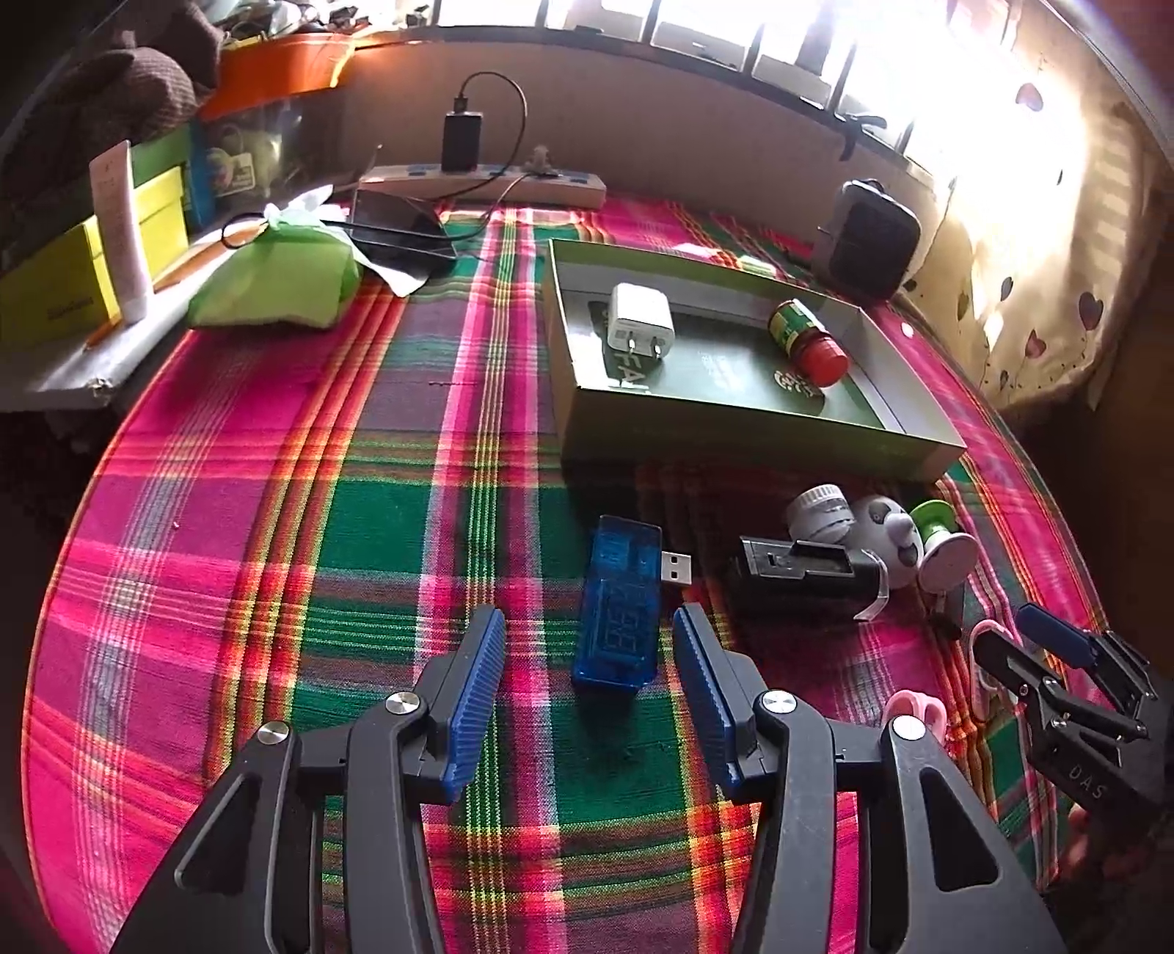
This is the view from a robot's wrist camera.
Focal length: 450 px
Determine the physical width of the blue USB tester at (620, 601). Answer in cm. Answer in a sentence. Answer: To grasp the blue USB tester at (620, 601), the gripper must open about 2.3 centimeters.
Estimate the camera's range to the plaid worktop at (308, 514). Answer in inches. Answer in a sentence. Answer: From where the picture was taken, the plaid worktop at (308, 514) is about 5.5 inches away.
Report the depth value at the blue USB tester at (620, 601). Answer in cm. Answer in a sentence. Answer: Seen from the camera, the blue USB tester at (620, 601) lies at a depth of 12.8 centimeters.
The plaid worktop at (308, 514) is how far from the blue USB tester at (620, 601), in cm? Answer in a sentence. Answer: The real-world distance between the blue USB tester at (620, 601) and the plaid worktop at (308, 514) is approximately 11.2 centimeters.
